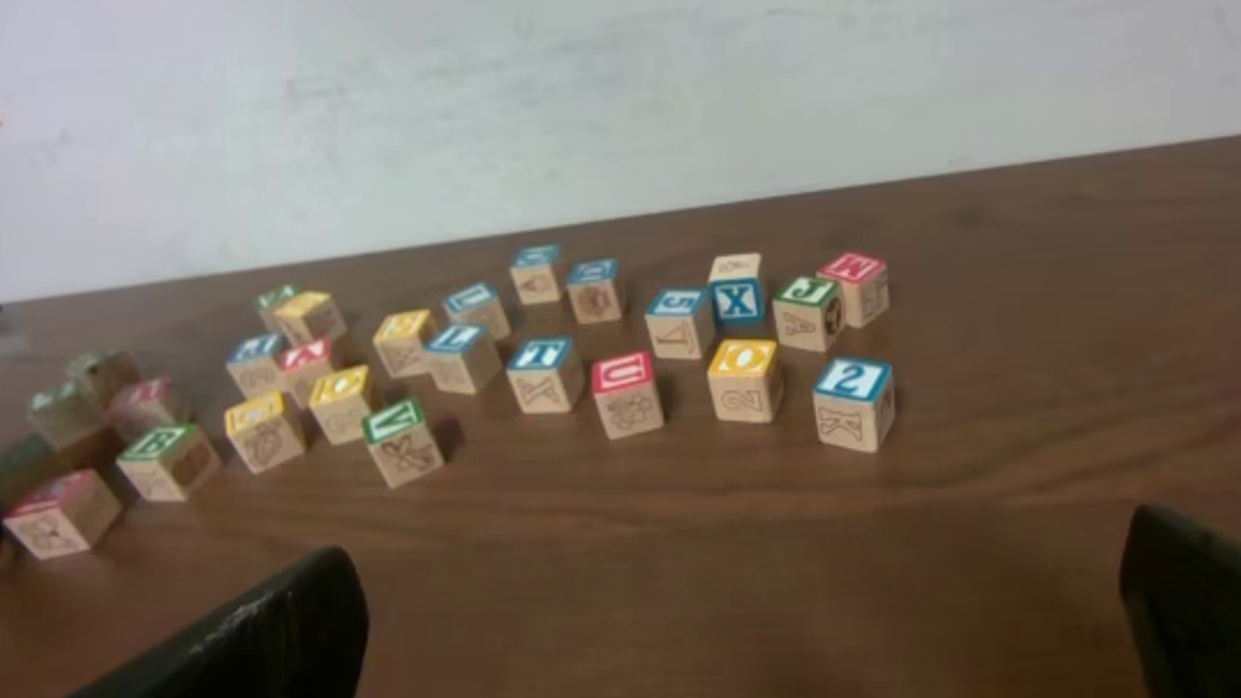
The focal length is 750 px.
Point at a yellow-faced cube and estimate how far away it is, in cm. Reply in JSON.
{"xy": [266, 431], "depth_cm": 41.1}
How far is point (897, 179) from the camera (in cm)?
60.4
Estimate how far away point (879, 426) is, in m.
0.341
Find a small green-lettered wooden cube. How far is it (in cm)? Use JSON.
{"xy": [398, 440], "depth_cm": 37.7}
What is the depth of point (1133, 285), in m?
0.422
